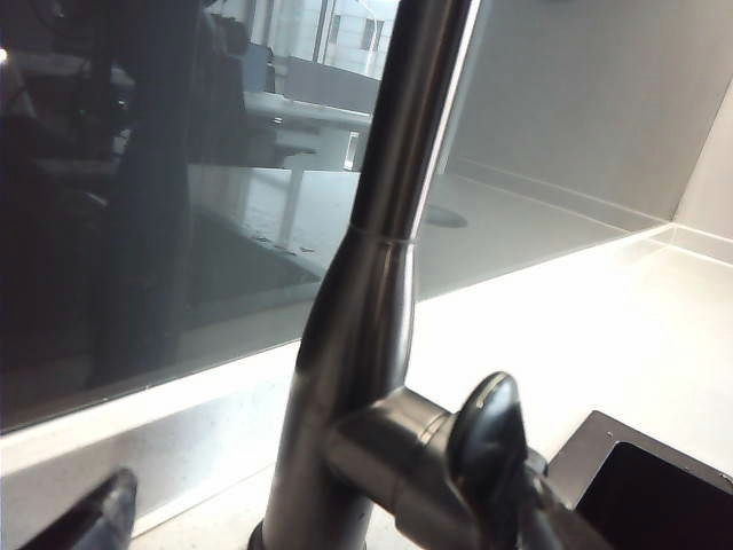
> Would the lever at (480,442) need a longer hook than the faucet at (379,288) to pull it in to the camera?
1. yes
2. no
2
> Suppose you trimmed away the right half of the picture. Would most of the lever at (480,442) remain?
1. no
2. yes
1
